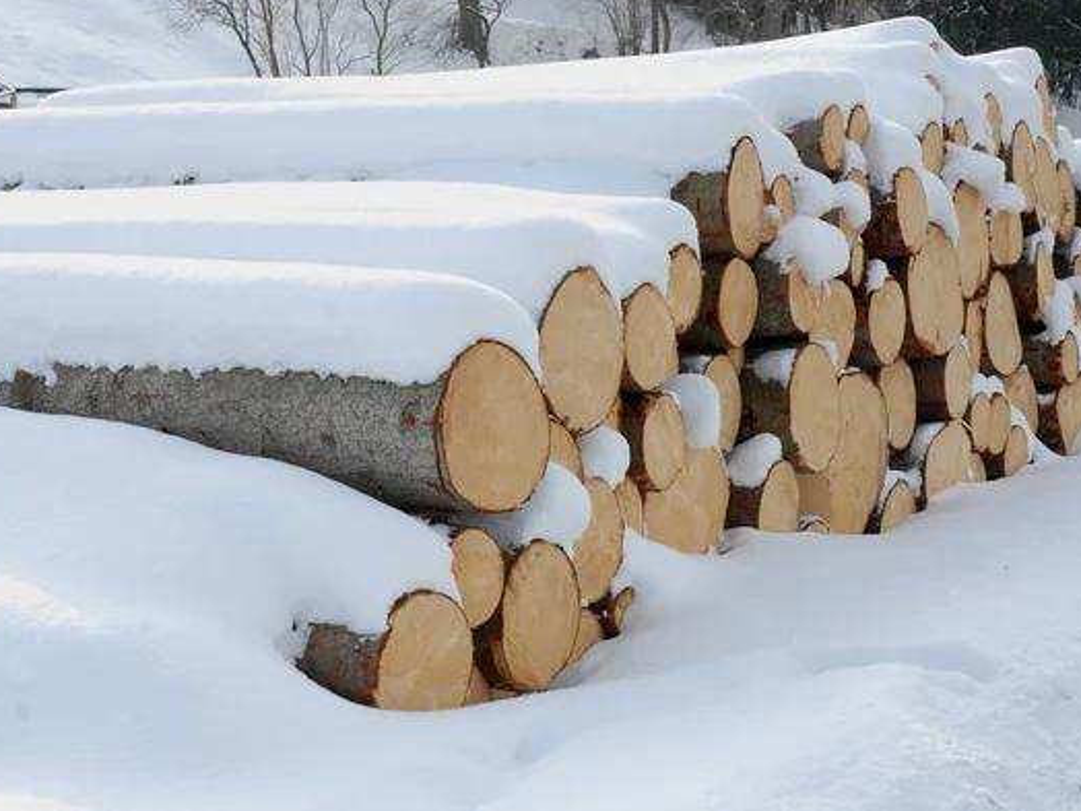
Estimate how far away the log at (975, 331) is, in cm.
491.8
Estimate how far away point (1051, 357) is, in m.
5.453
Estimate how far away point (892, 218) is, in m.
4.191
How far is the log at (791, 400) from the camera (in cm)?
370.9
